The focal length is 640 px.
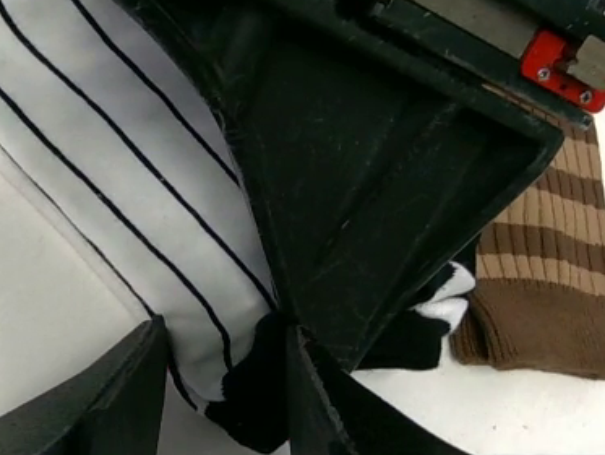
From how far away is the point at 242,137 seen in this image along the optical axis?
0.12m

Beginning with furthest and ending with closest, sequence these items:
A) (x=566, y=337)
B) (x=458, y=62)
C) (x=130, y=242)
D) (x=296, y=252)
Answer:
(x=566, y=337), (x=130, y=242), (x=296, y=252), (x=458, y=62)

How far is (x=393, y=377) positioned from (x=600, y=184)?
4.69 inches

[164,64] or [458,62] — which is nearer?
[458,62]

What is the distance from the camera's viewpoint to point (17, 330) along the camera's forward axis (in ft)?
0.47

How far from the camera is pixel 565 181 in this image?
9.29 inches

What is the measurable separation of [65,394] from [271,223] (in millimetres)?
53

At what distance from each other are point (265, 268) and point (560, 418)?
0.393 ft

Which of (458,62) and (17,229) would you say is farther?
(17,229)

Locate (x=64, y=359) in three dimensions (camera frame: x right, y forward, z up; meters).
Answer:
(-0.057, 0.145, -0.031)

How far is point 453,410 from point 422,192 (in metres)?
0.09

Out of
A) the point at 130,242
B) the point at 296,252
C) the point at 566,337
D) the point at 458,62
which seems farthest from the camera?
the point at 566,337

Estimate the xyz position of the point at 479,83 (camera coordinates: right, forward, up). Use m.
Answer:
(0.030, 0.113, 0.025)

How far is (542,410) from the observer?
0.698 ft

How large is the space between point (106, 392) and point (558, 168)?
19.1cm

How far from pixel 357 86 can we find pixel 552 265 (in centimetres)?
13.1

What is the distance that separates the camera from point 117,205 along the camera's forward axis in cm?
15.6

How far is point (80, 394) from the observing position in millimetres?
94

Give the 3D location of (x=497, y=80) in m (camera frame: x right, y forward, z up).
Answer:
(0.033, 0.112, 0.025)

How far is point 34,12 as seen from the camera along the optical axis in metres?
0.16

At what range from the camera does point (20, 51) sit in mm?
156

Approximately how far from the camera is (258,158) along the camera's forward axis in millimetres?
121

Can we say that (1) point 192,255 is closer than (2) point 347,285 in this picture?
No
